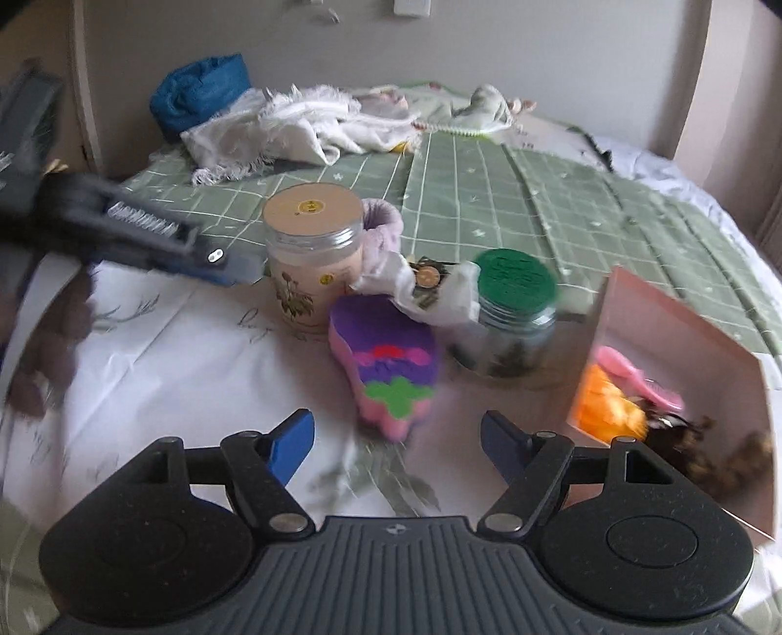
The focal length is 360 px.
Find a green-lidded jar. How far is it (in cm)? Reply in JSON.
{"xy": [506, 342], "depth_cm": 24.1}
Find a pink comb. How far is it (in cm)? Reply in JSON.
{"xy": [612, 360], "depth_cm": 27.3}
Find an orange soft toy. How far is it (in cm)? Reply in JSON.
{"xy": [606, 415], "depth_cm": 22.2}
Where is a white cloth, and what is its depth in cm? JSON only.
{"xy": [316, 124], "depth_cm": 43.4}
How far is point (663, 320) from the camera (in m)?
0.273
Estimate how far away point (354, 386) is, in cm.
23.5
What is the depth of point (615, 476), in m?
0.066
